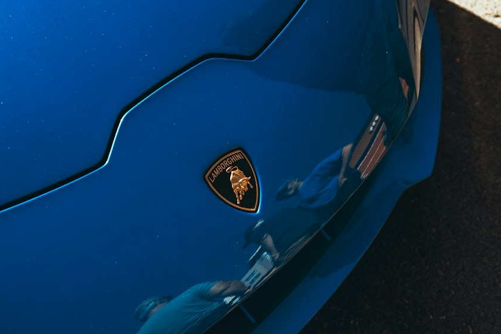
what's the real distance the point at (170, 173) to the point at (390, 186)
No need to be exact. Approximately 0.4 m.
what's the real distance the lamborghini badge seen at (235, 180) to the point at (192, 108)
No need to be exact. Approximately 0.1 m.
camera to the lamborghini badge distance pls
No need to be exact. It's about 1.3 m away.
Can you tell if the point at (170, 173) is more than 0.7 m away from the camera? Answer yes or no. Yes.
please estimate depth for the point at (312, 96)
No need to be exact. Depth: 1.3 m.
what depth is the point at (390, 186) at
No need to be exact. Depth: 1.5 m.
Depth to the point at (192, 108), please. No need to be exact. About 1.3 m from the camera.
